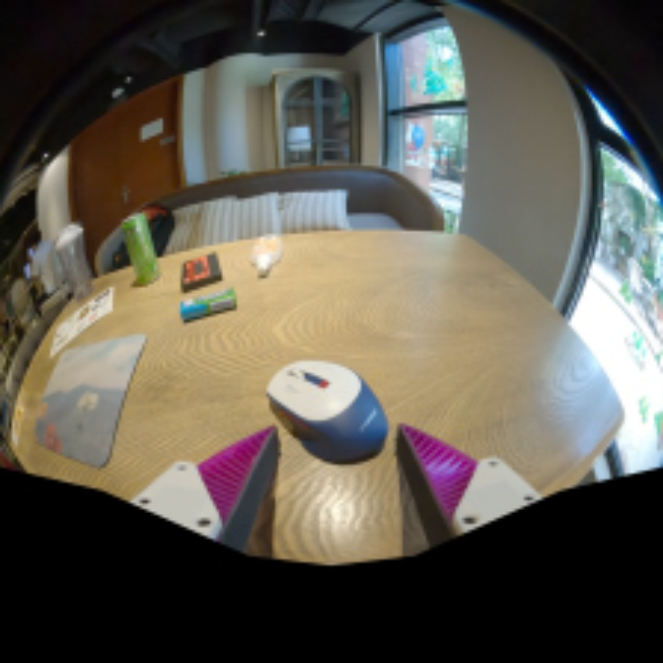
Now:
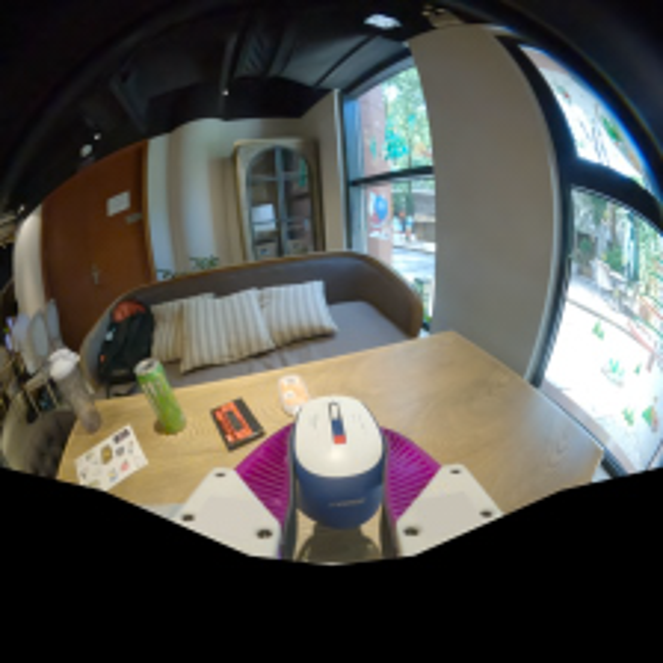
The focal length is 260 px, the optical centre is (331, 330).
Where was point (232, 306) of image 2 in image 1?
[250, 207]
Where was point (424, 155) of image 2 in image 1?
[461, 92]
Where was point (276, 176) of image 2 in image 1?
[314, 101]
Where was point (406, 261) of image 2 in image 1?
[441, 189]
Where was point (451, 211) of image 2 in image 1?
[482, 139]
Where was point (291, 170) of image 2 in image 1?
[330, 97]
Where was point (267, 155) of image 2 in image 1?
[306, 83]
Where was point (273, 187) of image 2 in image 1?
[311, 112]
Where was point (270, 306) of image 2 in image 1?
[288, 208]
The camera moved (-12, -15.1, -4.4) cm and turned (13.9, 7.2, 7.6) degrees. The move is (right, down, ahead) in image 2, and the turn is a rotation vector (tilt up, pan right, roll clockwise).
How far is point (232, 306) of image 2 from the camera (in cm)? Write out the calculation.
In image 1: (250, 207)
Lens distortion: too large to triangulate
Depth by eye ≈ 126.8 cm
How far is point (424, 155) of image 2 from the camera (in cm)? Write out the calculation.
In image 1: (461, 92)
Lens distortion: too large to triangulate
Depth by eye ≈ 132.8 cm
